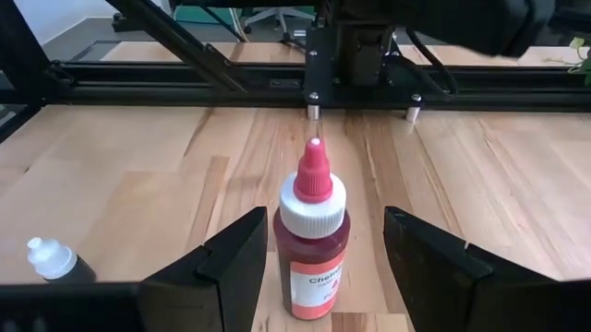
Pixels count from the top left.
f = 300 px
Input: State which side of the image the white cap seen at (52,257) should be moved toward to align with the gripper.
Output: right
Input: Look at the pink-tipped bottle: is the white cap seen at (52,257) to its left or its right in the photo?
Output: left
